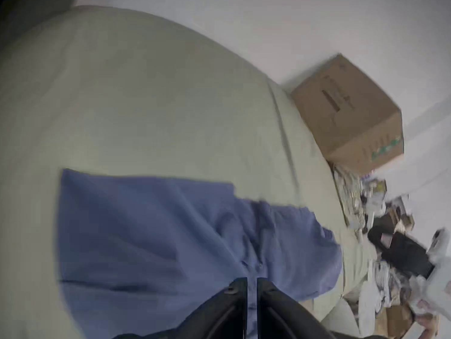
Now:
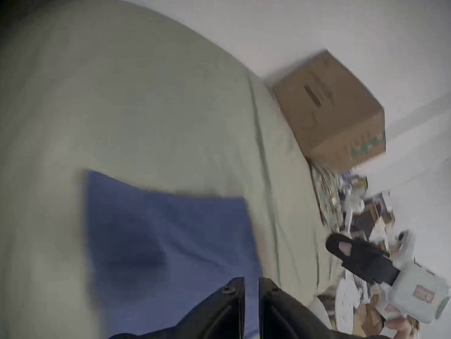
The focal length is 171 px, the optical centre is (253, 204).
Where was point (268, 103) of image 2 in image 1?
[288, 109]
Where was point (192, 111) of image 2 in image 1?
[222, 116]
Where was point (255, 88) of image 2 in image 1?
[276, 94]
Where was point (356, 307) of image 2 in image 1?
[377, 310]
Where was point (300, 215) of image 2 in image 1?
[326, 217]
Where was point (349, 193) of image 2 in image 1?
[370, 195]
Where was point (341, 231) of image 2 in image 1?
[364, 234]
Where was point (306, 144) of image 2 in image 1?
[327, 148]
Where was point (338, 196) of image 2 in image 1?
[360, 199]
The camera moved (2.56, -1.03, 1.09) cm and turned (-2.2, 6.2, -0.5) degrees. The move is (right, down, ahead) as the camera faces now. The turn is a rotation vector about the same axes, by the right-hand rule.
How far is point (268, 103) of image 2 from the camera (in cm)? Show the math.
Match in image 1: (288, 109)
Lens distortion: too large to triangulate
Depth by eye ~ 74.7 cm
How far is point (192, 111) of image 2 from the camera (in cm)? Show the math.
Match in image 1: (222, 116)
Lens distortion: too large to triangulate
Depth by eye ~ 30.2 cm
